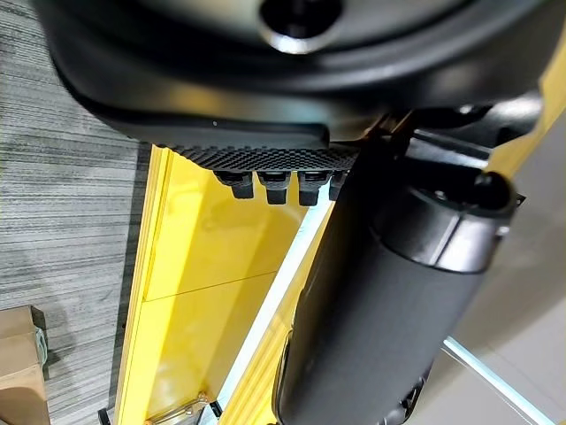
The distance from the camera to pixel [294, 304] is 297 mm.
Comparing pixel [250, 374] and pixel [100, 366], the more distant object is pixel [100, 366].
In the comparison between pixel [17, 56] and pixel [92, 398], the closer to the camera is pixel [17, 56].
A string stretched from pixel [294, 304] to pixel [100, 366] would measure 1109 mm.
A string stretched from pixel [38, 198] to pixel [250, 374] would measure 606 mm.
